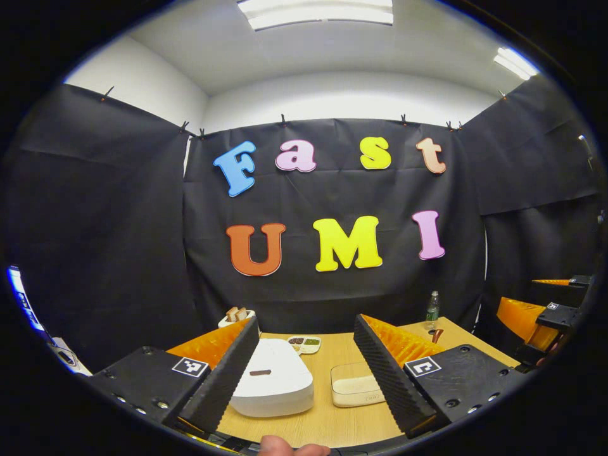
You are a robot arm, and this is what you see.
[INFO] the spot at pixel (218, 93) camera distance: 147.3 centimetres
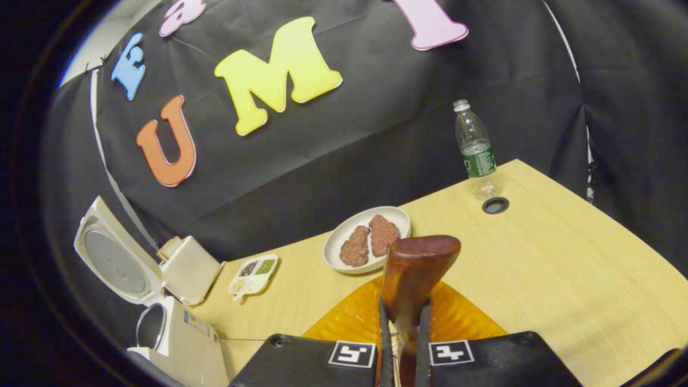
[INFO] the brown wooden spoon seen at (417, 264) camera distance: 8.1 centimetres
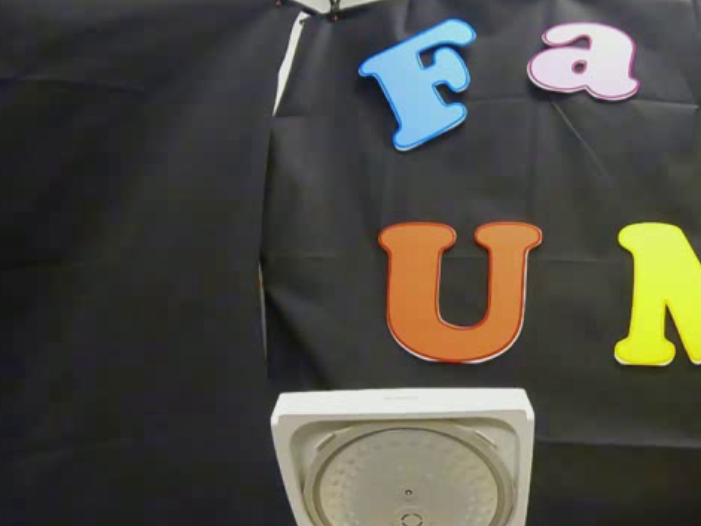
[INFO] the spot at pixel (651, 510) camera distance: 59.4 centimetres
